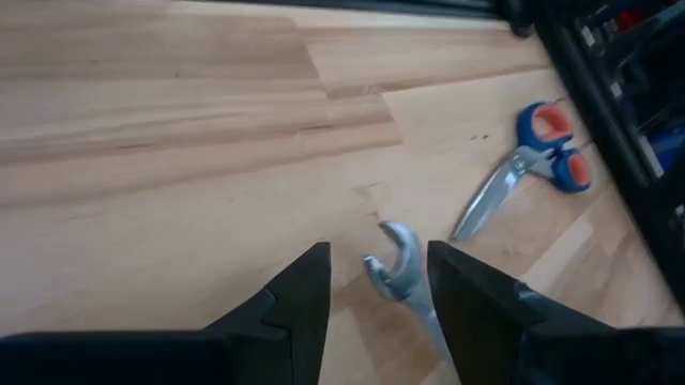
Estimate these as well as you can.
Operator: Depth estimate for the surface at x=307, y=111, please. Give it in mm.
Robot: Approximately 158 mm
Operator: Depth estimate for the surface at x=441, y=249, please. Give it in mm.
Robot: Approximately 98 mm
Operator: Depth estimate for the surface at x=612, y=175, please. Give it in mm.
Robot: Approximately 346 mm
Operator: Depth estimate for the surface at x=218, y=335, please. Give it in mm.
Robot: Approximately 35 mm
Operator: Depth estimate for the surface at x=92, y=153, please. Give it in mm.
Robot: Approximately 105 mm
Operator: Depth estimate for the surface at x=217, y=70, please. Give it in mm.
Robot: Approximately 138 mm
